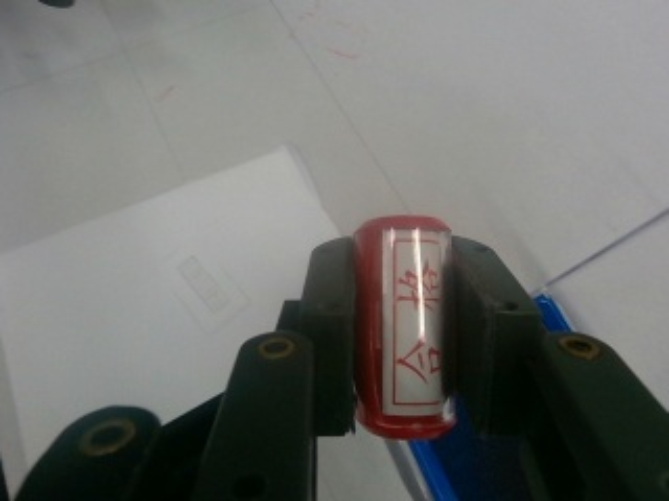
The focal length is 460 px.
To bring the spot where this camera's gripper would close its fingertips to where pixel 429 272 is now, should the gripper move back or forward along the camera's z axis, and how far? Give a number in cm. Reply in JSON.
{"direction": "back", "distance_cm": 2.2}

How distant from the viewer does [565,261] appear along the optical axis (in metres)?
0.21

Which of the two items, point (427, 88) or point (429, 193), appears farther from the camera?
point (427, 88)

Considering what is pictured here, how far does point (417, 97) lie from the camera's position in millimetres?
253

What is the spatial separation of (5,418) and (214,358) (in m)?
0.08

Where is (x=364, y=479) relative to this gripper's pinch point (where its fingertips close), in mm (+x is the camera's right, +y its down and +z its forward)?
(-3, 84, 66)

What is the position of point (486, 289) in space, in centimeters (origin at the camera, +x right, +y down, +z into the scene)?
(2.7, 0.7, 7.8)

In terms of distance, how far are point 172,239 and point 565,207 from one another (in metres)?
0.19

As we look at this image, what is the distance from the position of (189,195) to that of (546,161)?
18.5 centimetres

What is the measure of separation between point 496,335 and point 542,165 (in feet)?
0.63

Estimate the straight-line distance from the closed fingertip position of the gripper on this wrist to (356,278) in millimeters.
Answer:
21

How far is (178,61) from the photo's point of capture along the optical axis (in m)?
0.26

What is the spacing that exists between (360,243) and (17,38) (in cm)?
27.9

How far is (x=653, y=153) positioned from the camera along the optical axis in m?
0.24

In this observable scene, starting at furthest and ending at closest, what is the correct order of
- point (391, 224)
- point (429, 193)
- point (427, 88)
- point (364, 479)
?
point (427, 88) → point (429, 193) → point (364, 479) → point (391, 224)

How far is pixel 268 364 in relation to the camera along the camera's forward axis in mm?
67

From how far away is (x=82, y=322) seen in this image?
0.20 metres

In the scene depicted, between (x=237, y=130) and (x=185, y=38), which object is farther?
(x=185, y=38)

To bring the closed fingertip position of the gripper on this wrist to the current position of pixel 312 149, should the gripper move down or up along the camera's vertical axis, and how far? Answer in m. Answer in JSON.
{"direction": "up", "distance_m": 0.060}

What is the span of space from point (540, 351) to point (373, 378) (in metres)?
0.03

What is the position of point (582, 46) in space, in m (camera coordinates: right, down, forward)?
(0.152, -0.125, 0.268)

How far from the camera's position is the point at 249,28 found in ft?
0.90

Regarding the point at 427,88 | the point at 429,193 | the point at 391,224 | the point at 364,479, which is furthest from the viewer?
the point at 427,88

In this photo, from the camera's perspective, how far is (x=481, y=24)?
0.902 feet

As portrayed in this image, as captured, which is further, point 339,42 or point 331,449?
point 339,42

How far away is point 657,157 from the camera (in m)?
0.24

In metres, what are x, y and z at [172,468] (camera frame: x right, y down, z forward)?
(-0.022, 0.030, 0.063)
